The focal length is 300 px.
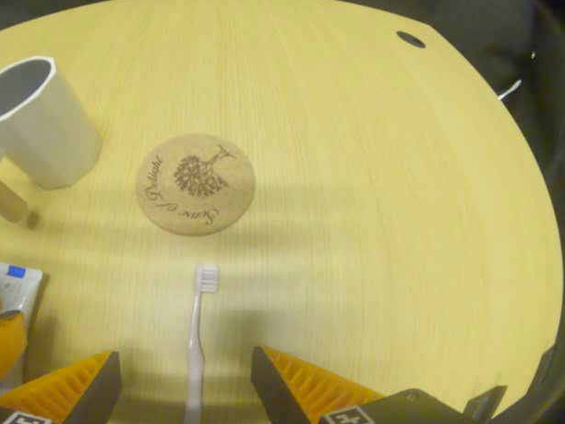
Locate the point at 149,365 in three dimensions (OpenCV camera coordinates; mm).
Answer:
(-79, 115, 155)

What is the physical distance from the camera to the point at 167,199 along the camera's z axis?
0.205 meters

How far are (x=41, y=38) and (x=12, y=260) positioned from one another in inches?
17.00

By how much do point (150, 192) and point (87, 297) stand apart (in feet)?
0.330

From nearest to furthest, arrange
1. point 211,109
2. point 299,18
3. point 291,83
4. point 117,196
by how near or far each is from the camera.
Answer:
point 117,196, point 211,109, point 291,83, point 299,18

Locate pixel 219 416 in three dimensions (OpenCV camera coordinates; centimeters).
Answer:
(-2.8, 15.4, 15.2)

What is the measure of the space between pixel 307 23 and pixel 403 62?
15.2 centimetres

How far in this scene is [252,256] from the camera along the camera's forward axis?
0.202 meters

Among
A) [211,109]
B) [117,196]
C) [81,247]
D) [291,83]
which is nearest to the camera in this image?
[81,247]

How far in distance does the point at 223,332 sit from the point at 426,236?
0.616ft

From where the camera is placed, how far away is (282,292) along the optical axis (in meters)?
0.196

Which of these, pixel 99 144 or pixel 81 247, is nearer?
pixel 81 247

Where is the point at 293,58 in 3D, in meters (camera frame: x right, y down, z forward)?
(0.027, -0.200, 0.307)

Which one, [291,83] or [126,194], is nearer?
[126,194]

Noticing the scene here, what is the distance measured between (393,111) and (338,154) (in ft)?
0.367

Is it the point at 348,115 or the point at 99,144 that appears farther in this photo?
the point at 348,115

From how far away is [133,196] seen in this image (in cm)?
20.3

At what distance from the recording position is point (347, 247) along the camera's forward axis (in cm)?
22.0

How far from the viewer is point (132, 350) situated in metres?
0.157

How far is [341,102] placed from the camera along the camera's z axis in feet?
0.931

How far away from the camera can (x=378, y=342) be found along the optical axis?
0.196 meters

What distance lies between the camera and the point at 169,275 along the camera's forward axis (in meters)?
0.184
